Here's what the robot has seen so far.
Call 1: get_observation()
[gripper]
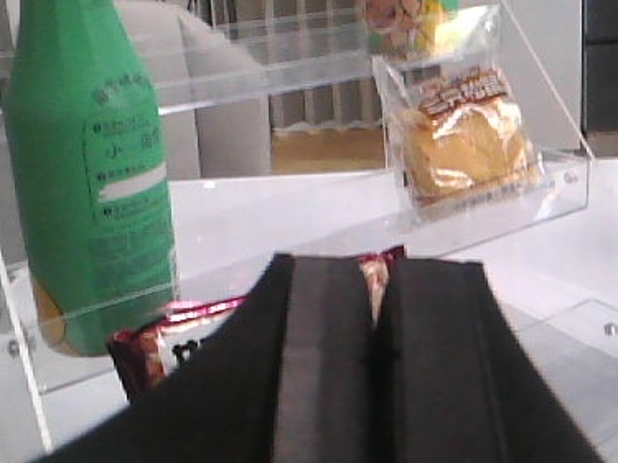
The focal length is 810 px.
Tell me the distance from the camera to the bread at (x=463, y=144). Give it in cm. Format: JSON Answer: {"estimate_cm": 47.4}
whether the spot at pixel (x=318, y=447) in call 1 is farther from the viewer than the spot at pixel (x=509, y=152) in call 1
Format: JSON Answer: {"estimate": false}
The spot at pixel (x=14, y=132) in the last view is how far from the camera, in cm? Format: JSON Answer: {"estimate_cm": 36.0}
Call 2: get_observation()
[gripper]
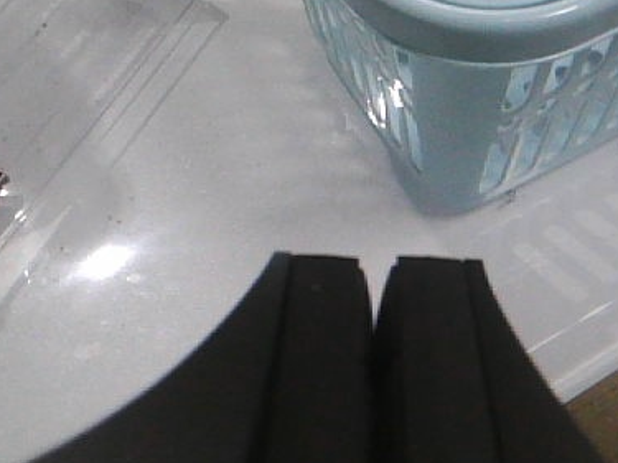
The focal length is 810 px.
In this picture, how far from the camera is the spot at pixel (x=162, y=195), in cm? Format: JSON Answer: {"estimate_cm": 44.4}
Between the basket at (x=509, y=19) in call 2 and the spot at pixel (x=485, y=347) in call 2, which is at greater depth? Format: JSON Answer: {"estimate": "basket at (x=509, y=19) in call 2"}
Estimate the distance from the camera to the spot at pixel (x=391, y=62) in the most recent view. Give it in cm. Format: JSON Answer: {"estimate_cm": 33.5}
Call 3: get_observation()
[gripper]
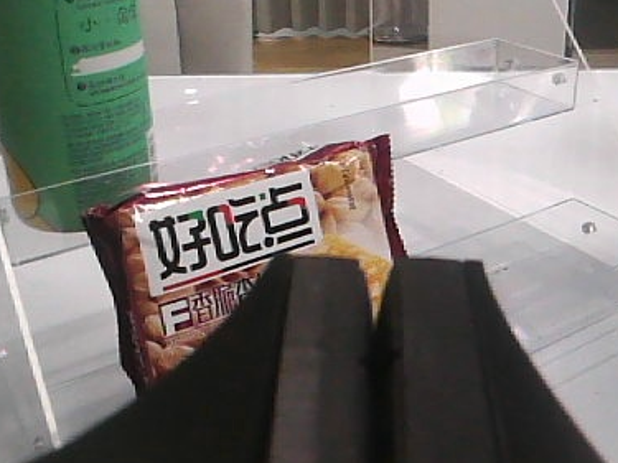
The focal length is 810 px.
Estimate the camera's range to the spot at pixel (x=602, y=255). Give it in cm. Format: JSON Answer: {"estimate_cm": 52.1}
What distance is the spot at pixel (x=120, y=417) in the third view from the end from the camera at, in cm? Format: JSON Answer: {"estimate_cm": 8.1}
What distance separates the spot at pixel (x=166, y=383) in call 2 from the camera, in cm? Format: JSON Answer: {"estimate_cm": 8.5}
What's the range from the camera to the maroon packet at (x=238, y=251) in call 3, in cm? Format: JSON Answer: {"estimate_cm": 35.1}
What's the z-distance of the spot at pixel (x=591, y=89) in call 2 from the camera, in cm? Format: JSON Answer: {"estimate_cm": 34.6}
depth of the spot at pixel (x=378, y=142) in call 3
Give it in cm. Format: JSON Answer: {"estimate_cm": 38.7}
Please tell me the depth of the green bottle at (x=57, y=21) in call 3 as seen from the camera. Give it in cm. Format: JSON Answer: {"estimate_cm": 32.9}
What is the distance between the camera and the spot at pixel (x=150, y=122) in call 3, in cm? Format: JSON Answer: {"estimate_cm": 38.5}
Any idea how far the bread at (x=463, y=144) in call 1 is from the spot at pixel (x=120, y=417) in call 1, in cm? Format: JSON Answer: {"estimate_cm": 41.4}
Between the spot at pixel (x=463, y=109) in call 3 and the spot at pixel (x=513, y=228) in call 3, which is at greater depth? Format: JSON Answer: {"estimate": "spot at pixel (x=513, y=228) in call 3"}
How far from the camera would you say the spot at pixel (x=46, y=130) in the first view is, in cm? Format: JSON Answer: {"estimate_cm": 35.0}
